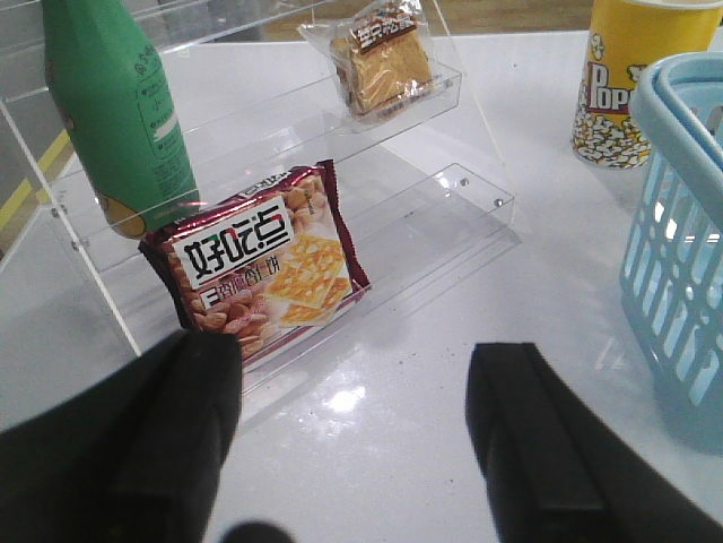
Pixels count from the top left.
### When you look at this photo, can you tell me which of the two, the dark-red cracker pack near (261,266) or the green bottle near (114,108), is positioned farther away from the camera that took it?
the dark-red cracker pack

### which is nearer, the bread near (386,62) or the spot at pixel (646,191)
the spot at pixel (646,191)

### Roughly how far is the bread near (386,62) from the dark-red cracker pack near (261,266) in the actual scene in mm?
205 millimeters

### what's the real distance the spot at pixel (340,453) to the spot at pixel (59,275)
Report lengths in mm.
314 millimeters

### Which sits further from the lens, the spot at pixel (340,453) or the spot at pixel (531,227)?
the spot at pixel (531,227)

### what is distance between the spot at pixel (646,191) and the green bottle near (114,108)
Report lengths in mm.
349 millimeters

